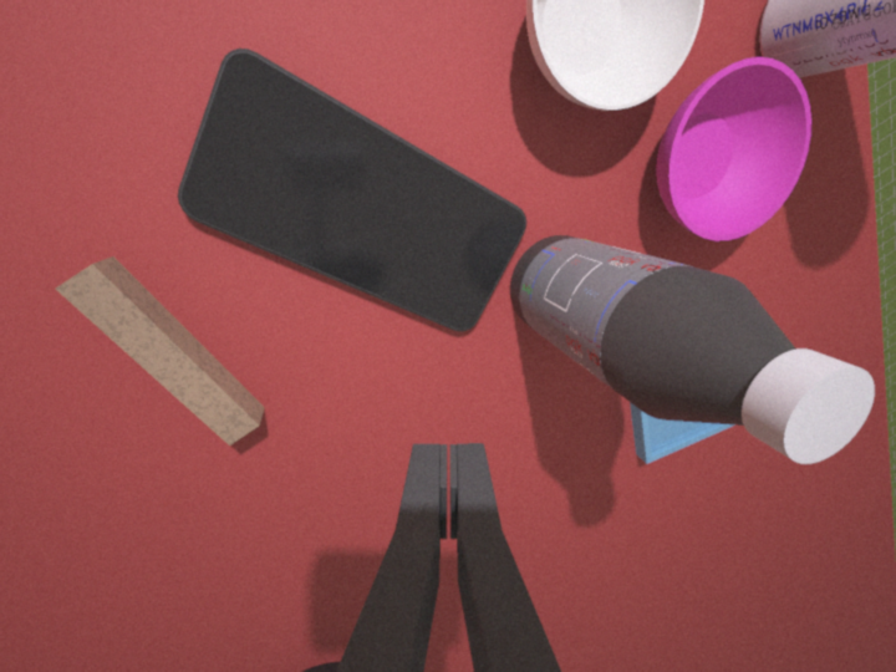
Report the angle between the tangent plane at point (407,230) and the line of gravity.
90°
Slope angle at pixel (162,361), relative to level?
0°
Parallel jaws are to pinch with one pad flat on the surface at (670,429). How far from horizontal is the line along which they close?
90°
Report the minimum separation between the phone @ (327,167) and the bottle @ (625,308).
0.008 m
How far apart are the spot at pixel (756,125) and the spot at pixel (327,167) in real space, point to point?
0.239 m
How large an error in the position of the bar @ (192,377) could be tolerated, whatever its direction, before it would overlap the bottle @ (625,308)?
0.154 m
